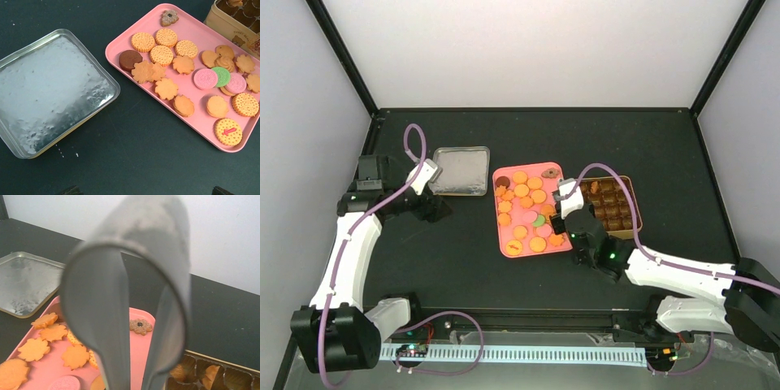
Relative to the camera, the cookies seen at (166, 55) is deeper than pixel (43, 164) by 7.4 cm.
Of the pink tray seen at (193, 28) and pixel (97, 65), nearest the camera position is pixel (97, 65).
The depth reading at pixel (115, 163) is 27.3 cm.
